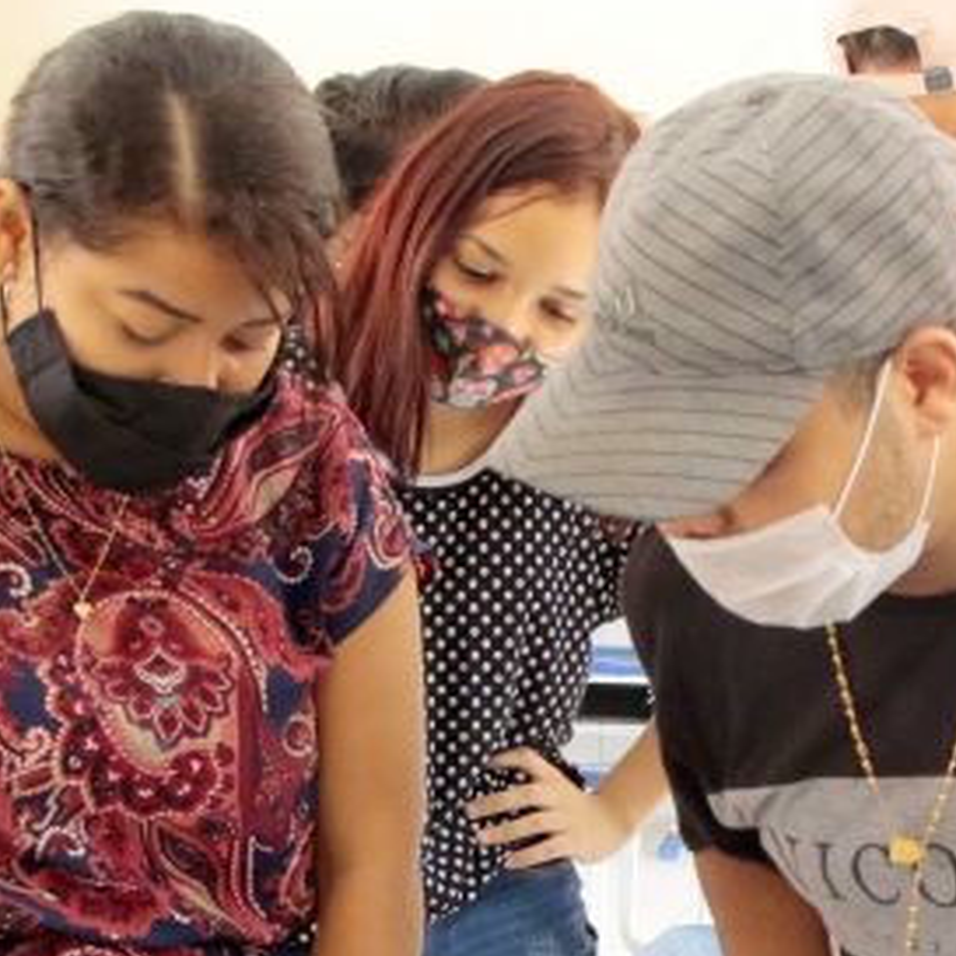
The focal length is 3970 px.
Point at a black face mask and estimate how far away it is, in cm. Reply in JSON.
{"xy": [124, 411], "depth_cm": 194.2}
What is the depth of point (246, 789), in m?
1.997
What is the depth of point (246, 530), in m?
2.000
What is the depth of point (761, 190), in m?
1.779
